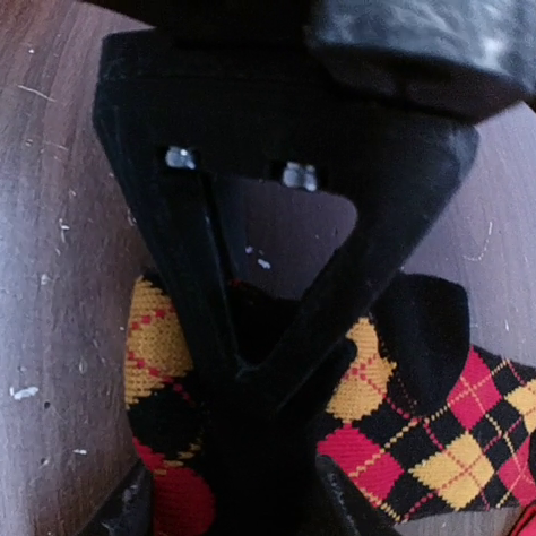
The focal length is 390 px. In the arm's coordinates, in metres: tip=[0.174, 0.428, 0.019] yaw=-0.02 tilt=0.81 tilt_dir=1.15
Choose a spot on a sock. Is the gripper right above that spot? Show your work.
Sock: at (500, 446)
Where the gripper would land: (233, 475)
Gap right in the picture ≈ 0.139 m
Gap up in the picture ≈ -0.015 m (as if seen from straight overhead; perspective puts the point's pixel above the landing spot)
Picture right, in the arm's axes = (cos(yaw), sin(yaw)) = (cos(-0.02), sin(-0.02)) = (1.000, -0.020)
Picture up, in the arm's axes = (-sin(yaw), cos(yaw)) = (0.020, 1.000)
Move = gap right × picture right + gap up × picture up = 0.139 × (1.000, -0.020) + (-0.015) × (0.020, 1.000) = (0.139, -0.018) m
Goal = tip + move = (0.174, 0.428) + (0.139, -0.018) = (0.313, 0.410) m
Length of the move = √(0.139² + (-0.018)²) = 0.140 m
Lined up (within 0.02 m)? 0.140 ≥ 0.02, so no
